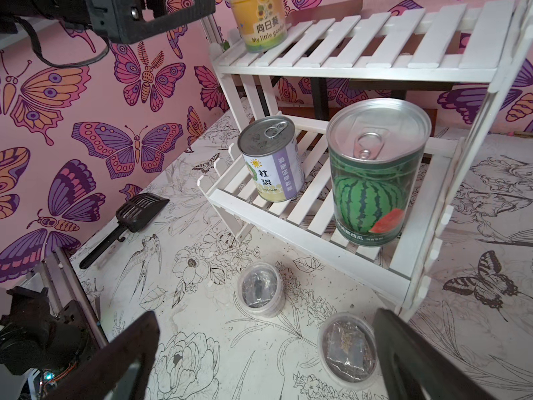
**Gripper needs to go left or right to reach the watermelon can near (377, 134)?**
Right

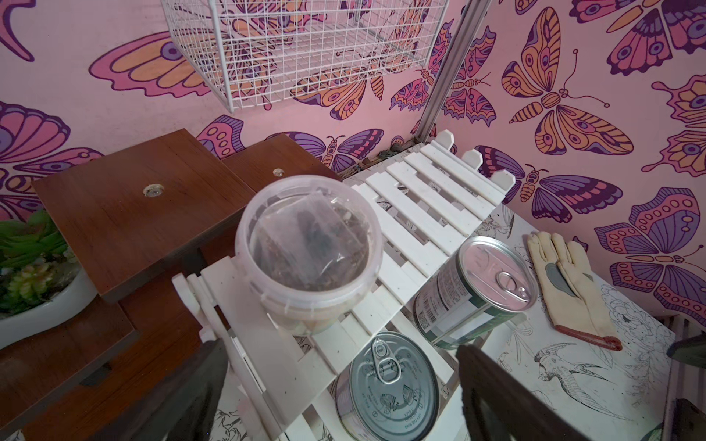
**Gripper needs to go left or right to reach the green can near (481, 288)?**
Right

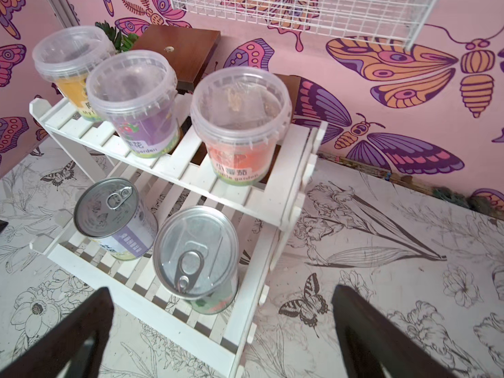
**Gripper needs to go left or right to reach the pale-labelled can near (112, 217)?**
Left

